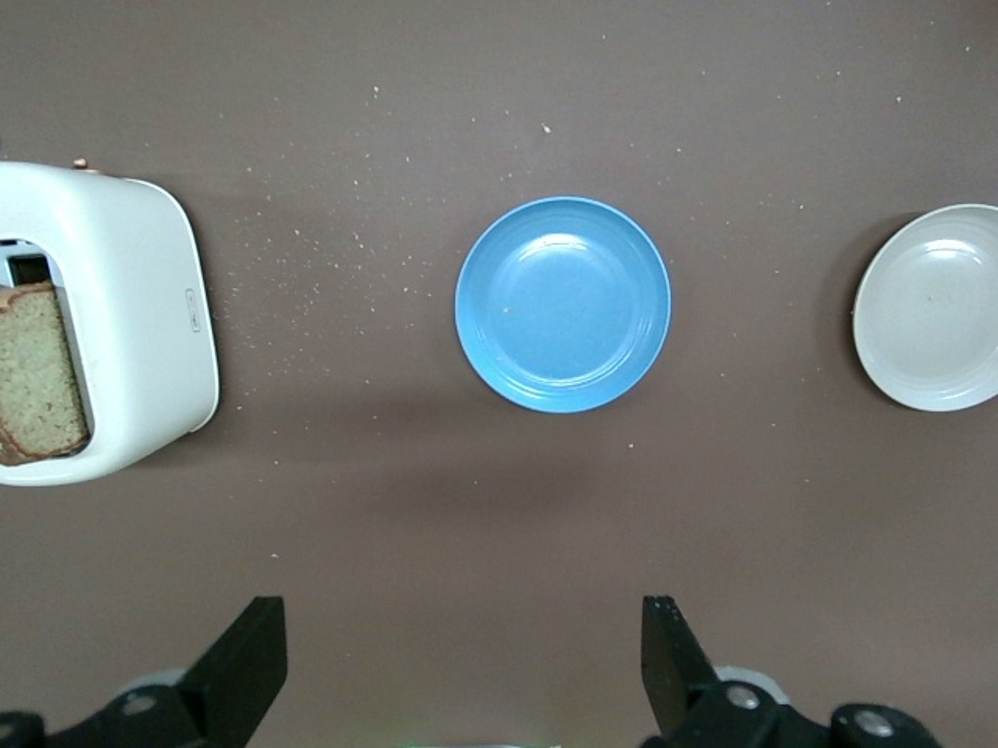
1. would the blue plate seen at (563, 304) travel farther from the camera or closer to it on its way to the slice?
Closer
2. The blue plate seen at (563, 304): which way does the slice have to move to get there, right or left?
Right
3. If the robot picked up the blue plate seen at (563, 304) and carried it over to the slice, would it move up or down in the image?
Down
